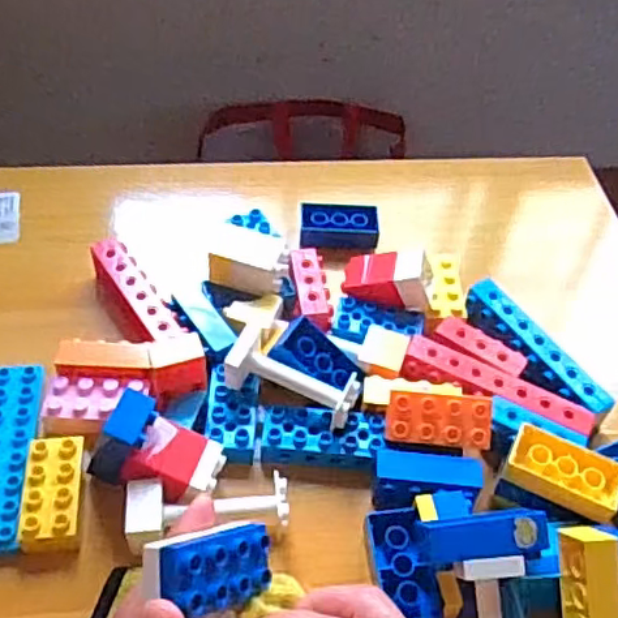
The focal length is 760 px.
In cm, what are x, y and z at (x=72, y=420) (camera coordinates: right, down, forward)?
(-14.9, 7.0, 48.5)

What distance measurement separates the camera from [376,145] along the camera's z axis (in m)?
1.108

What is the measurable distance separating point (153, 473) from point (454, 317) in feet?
0.779

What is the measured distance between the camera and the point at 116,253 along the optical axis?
1.870 ft

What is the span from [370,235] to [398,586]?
0.933 ft

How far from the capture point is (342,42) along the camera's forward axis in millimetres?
1132

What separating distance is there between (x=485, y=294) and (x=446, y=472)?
0.153 metres

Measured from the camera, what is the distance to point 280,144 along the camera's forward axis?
3.715 ft

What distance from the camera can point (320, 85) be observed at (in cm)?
114.6

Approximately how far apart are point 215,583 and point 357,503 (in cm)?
16.1

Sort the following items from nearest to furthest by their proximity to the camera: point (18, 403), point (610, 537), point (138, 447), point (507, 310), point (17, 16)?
1. point (610, 537)
2. point (138, 447)
3. point (18, 403)
4. point (507, 310)
5. point (17, 16)

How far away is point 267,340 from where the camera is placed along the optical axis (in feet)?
1.747

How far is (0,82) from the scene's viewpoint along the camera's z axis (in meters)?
1.065

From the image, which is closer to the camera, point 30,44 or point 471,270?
point 471,270

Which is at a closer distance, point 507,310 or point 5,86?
point 507,310

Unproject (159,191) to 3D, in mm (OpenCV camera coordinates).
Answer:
(-130, -103, 662)

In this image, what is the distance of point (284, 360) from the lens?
1.636 ft

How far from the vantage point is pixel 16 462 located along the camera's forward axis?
47.3 centimetres

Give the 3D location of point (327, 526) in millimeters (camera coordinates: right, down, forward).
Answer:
(12, 134, 472)

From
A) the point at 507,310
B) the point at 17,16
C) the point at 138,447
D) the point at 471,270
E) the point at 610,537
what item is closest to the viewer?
the point at 610,537

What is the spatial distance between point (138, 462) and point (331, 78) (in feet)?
2.759

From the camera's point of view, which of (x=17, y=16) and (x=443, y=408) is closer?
(x=443, y=408)

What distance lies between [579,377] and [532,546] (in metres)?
0.156
